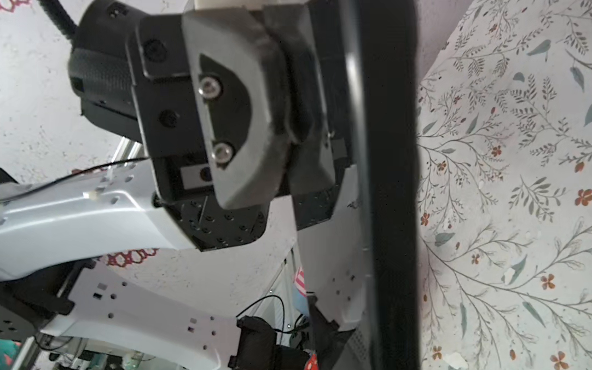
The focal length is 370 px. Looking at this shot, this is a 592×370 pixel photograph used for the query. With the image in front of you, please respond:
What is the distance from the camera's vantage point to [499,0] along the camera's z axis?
0.515 metres

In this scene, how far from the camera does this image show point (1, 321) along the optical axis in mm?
395

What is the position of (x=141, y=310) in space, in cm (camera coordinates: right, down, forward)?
(-16.8, 13.2, 45.6)

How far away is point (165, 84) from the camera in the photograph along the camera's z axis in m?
0.161

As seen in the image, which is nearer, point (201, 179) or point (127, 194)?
point (201, 179)

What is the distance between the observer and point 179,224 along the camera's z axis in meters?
0.289

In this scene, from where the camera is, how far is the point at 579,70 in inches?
13.46

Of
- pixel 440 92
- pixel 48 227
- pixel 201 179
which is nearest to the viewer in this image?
pixel 201 179

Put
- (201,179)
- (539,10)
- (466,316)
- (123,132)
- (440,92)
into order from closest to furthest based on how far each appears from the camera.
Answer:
(201,179)
(123,132)
(466,316)
(539,10)
(440,92)

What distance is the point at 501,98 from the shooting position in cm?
43.1

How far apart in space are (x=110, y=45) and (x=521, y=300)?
0.359 meters

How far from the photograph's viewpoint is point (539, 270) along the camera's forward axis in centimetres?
30.2

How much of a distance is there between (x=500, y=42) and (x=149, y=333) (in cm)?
56.6

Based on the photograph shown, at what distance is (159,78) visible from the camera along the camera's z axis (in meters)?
0.156

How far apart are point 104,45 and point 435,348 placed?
14.89 inches

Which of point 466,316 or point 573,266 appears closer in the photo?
point 573,266

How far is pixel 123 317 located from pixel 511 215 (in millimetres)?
431

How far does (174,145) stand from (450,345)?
1.097ft

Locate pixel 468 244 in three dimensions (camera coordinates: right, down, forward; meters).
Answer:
(0.198, 0.064, 0.390)

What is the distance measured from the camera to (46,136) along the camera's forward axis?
2.295 ft

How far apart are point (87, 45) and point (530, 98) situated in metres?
0.420

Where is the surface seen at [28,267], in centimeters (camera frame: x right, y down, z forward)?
(-22.2, 6.6, 36.4)

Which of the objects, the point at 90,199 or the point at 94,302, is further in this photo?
the point at 94,302
